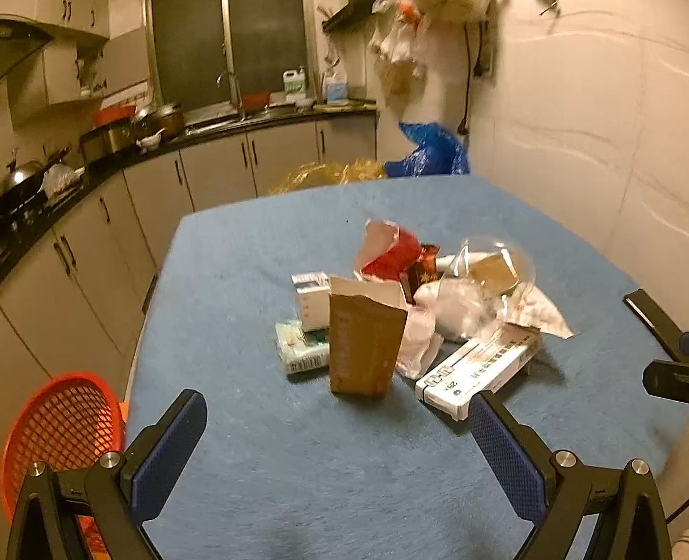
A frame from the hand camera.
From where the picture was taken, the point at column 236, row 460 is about 18.6 centimetres away.
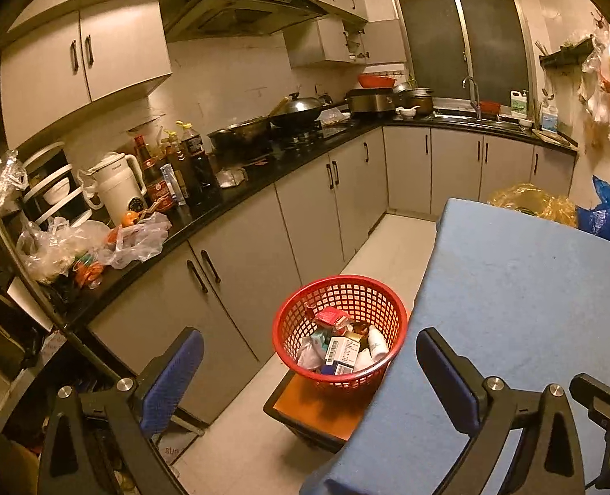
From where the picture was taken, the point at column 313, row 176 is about 109.3 centimetres away.
